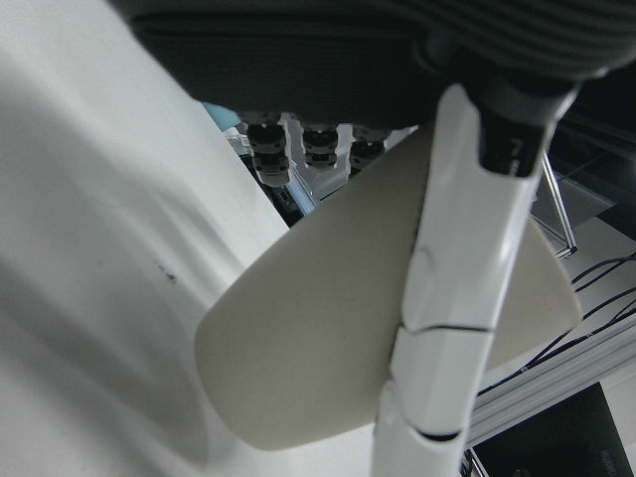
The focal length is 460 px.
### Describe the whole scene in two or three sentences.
A robotic hand with white and black finger segments is close to the camera, with a smooth, tapered object beside its fingers. A pale, flat surface fills the left side of the view. Behind the hand, there are dark cables, metal framing and other equipment on the right.

### How much depth separates the spot at pixel (x=163, y=399) from the spot at pixel (x=83, y=64)?
Around 3.6 inches.

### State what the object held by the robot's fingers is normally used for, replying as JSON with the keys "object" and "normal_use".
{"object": "cup", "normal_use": "holding drinks"}

### Guess how far the cup @ (x=328, y=338) is from the lens.
Around 4.5 inches.

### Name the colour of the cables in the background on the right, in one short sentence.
The cables are black.

### I want to know how far the spot at pixel (x=171, y=394) is from the camera.
Around 6.2 inches.

